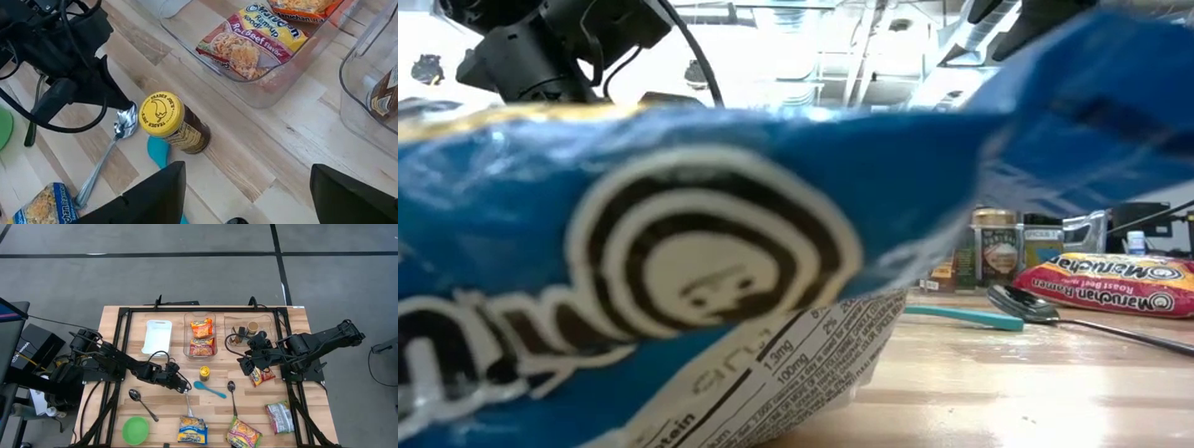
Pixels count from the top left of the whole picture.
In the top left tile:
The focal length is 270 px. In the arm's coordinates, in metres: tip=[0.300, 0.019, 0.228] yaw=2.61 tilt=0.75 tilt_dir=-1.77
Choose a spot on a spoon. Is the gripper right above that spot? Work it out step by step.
Spoon: at (126, 122)
Spot straight below the gripper: (292, 207)
Offset right in the picture ≈ -0.234 m
Offset up in the picture ≈ 0.128 m
Picture right, in the arm's axes = (cos(yaw), sin(yaw)) = (cos(2.61), sin(2.61)) = (-0.862, 0.507)
Picture up, in the arm's axes = (-sin(yaw), cos(yaw)) = (-0.507, -0.862)
Move = offset right × picture right + offset up × picture up = -0.234 × (-0.862, 0.507) + 0.128 × (-0.507, -0.862) = (0.137, -0.229) m
Target = tip + move = (0.300, 0.019) + (0.137, -0.229) = (0.437, -0.210) m
Length of the move = √(0.137² + (-0.229)²) = 0.267 m
Lined up (within 0.02 m)? 0.267 ≥ 0.02, so no
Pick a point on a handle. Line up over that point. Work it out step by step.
Handle: at (93, 181)
Spot straight below the gripper: (292, 207)
Offset right in the picture ≈ -0.289 m
Offset up in the picture ≈ 0.042 m
Picture right, in the arm's axes = (cos(yaw), sin(yaw)) = (cos(2.61), sin(2.61)) = (-0.862, 0.507)
Picture up, in the arm's axes = (-sin(yaw), cos(yaw)) = (-0.507, -0.862)
Move = offset right × picture right + offset up × picture up = -0.289 × (-0.862, 0.507) + 0.042 × (-0.507, -0.862) = (0.228, -0.183) m
Target = tip + move = (0.300, 0.019) + (0.228, -0.183) = (0.528, -0.164) m
Length of the move = √(0.228² + (-0.183)²) = 0.292 m
Already lined up (within 0.02 m)? 0.292 ≥ 0.02, so no
